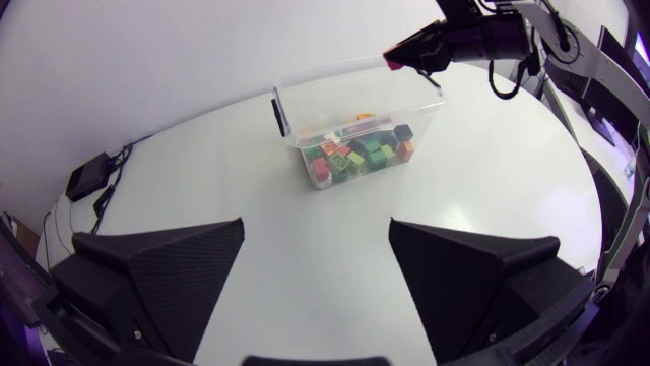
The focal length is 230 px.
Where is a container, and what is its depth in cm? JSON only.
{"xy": [355, 108], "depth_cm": 50.9}
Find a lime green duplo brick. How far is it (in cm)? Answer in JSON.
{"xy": [355, 161], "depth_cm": 41.3}
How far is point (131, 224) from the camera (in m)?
0.435
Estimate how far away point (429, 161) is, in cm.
47.8
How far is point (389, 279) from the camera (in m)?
0.340
